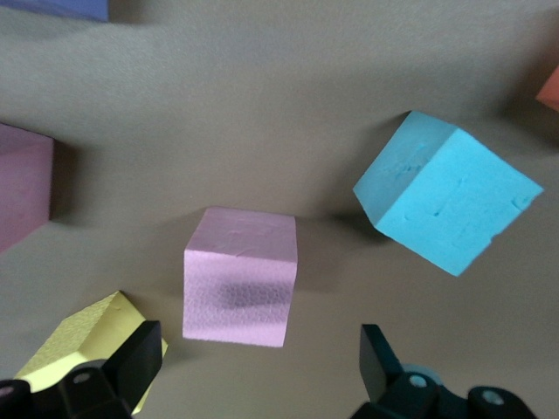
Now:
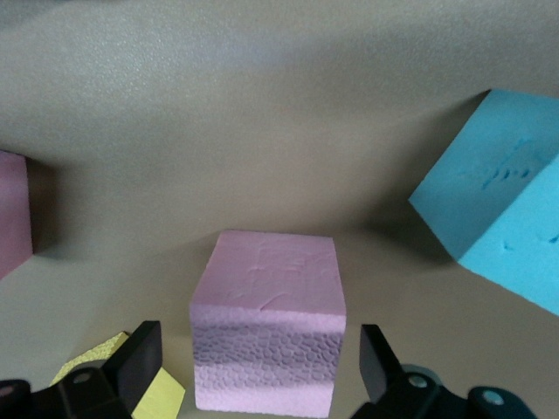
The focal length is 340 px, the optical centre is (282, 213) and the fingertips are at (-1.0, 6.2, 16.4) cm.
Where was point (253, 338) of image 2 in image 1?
[230, 279]
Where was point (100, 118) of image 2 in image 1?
[118, 112]
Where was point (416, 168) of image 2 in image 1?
[358, 165]
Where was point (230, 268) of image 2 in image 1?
[214, 230]
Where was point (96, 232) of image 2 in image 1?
[105, 204]
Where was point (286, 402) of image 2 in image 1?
[252, 333]
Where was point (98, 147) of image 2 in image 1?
[114, 134]
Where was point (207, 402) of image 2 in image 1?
[191, 332]
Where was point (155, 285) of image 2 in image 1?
[150, 250]
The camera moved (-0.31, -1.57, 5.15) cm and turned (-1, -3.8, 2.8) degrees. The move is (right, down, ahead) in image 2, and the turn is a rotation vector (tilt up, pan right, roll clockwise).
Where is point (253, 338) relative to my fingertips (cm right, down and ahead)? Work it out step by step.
Same point in image 1: (230, 279)
Lens distortion: small
With the camera's turn undone = (230, 279) rotated by (1, 3.8, -2.8) degrees = (256, 274)
Parallax in y = 274 − 338 = -64 px
Pixels from centre = 274 − 213 = 61 px
Depth = (focal length × move down − pixels from centre × move ahead) ÷ parallax = (340 × (-1.57) − 61 × 5.15) ÷ (-64) = (-533.8 − 314.15) ÷ (-64) = -847.95 ÷ (-64) = 13.2 cm
Right of the camera = (x − centre x) × depth ÷ focal length = (253 − 282) × 13.2 ÷ 340 = -1.1 cm
Down from the camera = (y − centre y) × depth ÷ focal length = (338 − 213) × 13.2 ÷ 340 = 4.9 cm
From the fingertips = (right, down, depth) − fingertips = (-1.1, 4.9, 13.2) − (-1.0, 6.2, 16.4) = (-0.1, -1.3, -3.2) cm
Between the fingers? maybe
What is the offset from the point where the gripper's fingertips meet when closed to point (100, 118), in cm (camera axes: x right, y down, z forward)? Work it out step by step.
Same point in image 1: (118, 112)
Lens distortion: small
With the camera's turn undone = (118, 112) rotated by (1, 3.8, -2.8) degrees = (140, 116)
Parallax in x = 140 − 100 = 40 px
Pixels from centre = 140 − 282 = -142 px
Depth = (focal length × move right − pixels from centre × move ahead) ÷ parallax = (340 × (-0.31) − (-142) × 5.15) ÷ 40 = (-105.4 − (-731.3)) ÷ 40 = 625.9 ÷ 40 = 15.6 cm
Right of the camera = (x − centre x) × depth ÷ focal length = (100 − 282) × 15.6 ÷ 340 = -8.4 cm
Down from the camera = (y − centre y) × depth ÷ focal length = (118 − 213) × 15.6 ÷ 340 = -4.4 cm
From the fingertips = (right, down, depth) − fingertips = (-8.4, -4.4, 15.6) − (-1.0, 6.2, 16.4) = (-7.4, -10.6, -0.8) cm
Between the fingers? no
